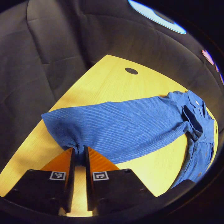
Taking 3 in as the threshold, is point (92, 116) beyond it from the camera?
Yes

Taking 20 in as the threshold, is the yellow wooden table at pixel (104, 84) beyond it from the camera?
No

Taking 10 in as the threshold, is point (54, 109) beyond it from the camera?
No

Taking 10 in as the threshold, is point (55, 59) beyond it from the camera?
Yes

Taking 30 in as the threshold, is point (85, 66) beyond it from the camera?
No

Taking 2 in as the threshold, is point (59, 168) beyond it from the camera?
Yes

